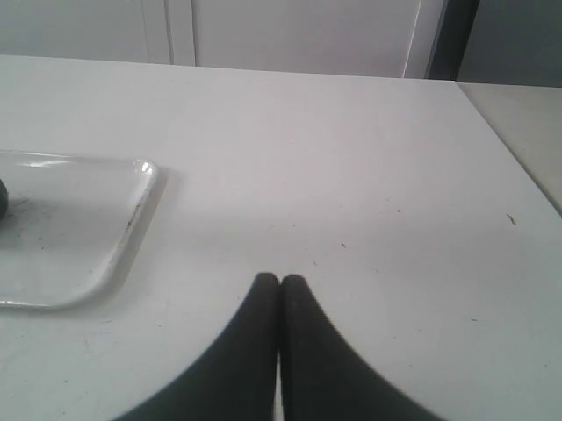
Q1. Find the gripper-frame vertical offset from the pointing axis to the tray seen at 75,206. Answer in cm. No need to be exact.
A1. Shift 8 cm down.

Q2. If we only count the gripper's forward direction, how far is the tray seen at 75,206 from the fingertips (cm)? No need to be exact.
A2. About 27 cm.

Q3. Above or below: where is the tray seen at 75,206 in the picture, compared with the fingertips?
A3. The tray seen at 75,206 appears above the fingertips in the picture.

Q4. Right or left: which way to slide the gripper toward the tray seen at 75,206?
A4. I'd say left.

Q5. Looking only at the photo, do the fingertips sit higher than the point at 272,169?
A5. No.

